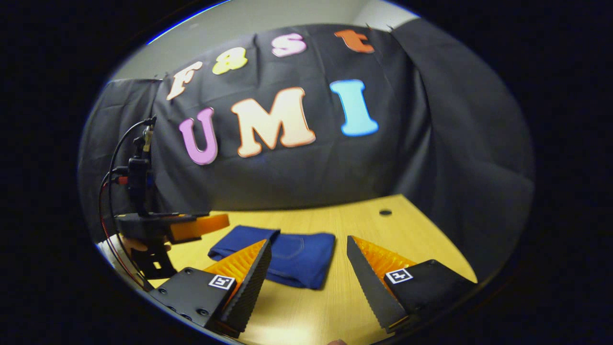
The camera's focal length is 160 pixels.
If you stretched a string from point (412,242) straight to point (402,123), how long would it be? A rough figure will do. 0.62m
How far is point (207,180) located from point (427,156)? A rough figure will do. 1.29m
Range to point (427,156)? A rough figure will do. 0.68m
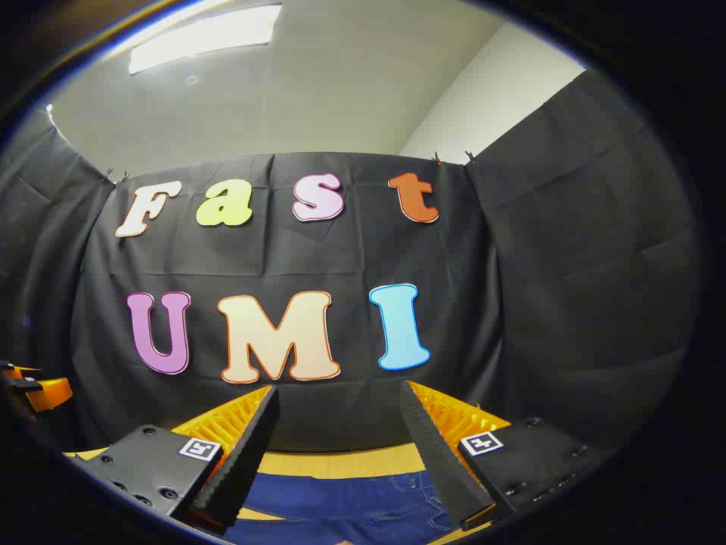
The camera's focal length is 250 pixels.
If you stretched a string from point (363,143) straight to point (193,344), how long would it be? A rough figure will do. 2.02m
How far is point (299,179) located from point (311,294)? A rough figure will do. 0.50m
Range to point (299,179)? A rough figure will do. 0.83m
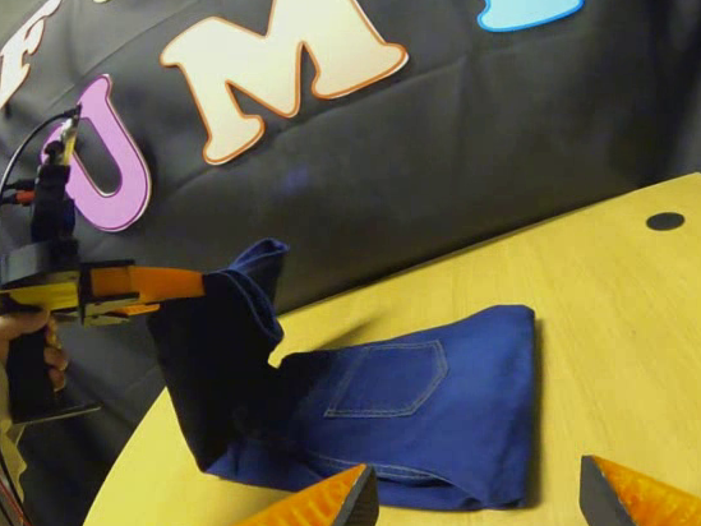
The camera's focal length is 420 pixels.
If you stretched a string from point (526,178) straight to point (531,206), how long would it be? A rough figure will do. 0.06m
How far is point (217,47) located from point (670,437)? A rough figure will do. 0.81m
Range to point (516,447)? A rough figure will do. 0.25m
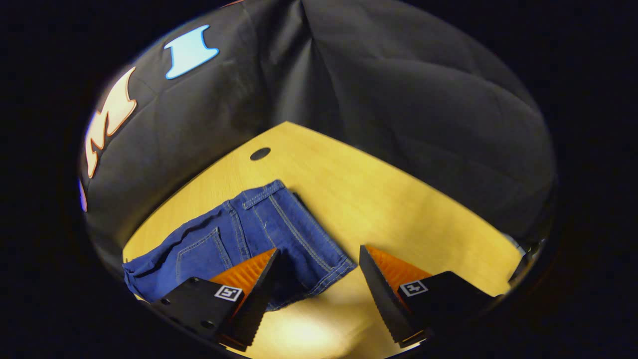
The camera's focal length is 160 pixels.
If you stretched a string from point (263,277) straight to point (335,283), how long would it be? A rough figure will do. 0.08m
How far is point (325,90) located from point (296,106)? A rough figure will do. 0.16m
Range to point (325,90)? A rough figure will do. 0.58m
